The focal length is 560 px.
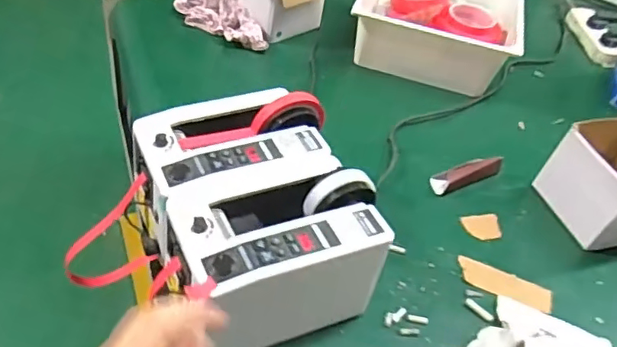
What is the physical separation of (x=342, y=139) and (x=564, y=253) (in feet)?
1.274

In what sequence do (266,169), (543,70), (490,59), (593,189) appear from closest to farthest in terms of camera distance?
(266,169), (593,189), (490,59), (543,70)

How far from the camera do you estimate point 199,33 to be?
3.458 feet

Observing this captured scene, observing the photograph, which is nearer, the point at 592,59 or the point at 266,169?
the point at 266,169

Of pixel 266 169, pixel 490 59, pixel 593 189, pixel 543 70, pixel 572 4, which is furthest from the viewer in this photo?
pixel 572 4

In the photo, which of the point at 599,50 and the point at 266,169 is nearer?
the point at 266,169

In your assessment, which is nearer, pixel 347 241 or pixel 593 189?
pixel 347 241

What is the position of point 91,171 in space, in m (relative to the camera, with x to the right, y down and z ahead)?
(-0.721, -0.006, 1.769)

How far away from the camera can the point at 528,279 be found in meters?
0.774

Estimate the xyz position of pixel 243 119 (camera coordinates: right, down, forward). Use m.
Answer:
(-0.082, -0.068, 0.693)

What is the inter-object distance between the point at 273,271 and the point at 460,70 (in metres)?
0.617

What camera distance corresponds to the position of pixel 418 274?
0.742 m

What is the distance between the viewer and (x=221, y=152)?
2.068 feet

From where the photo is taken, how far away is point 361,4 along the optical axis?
38.70 inches

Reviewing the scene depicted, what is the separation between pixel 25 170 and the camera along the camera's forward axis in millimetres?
1704

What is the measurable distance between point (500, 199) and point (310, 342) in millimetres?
379

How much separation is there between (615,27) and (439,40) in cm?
42.6

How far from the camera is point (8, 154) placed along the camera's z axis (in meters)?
1.776

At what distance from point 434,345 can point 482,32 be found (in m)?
0.598

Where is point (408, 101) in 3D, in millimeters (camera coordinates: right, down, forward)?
(176, -130, 1032)

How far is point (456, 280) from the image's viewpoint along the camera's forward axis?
74.4 centimetres

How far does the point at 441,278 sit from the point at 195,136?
14.31 inches

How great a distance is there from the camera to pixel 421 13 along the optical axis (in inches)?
41.50
